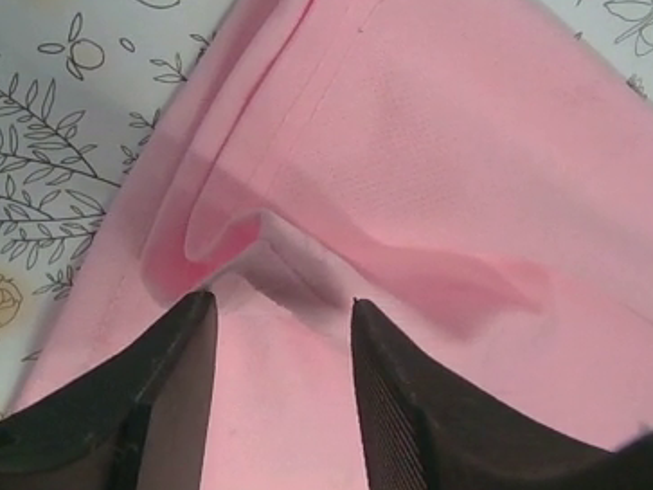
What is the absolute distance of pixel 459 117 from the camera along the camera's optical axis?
18.6 centimetres

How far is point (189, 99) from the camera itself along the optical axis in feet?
0.52

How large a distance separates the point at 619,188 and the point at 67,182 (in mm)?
164

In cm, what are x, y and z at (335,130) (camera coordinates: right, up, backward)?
(0.2, 2.8, -17.1)

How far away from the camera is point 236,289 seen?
0.18m

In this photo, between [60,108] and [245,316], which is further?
[245,316]

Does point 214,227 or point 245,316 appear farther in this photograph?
point 245,316

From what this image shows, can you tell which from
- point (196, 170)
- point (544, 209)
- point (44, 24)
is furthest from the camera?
point (544, 209)

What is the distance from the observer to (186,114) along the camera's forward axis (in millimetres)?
159

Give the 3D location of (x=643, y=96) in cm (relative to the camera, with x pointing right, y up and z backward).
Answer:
(9.5, 4.5, -21.6)

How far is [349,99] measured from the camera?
0.17 m

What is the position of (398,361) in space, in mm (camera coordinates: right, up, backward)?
(10, -17, -105)

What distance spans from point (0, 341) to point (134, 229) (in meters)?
0.04

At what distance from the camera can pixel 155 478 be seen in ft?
0.29

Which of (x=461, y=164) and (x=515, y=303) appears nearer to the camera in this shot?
(x=461, y=164)

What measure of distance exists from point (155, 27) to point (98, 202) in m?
0.04

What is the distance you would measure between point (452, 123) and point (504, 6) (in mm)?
31

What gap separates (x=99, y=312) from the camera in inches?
6.86

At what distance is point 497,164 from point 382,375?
11.0 cm

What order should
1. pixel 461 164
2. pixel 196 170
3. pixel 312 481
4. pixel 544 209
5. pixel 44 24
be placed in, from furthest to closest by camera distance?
1. pixel 312 481
2. pixel 544 209
3. pixel 461 164
4. pixel 196 170
5. pixel 44 24

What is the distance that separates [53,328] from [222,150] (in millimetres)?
63

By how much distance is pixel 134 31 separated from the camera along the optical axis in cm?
14.7

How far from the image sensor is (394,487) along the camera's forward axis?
3.59 inches
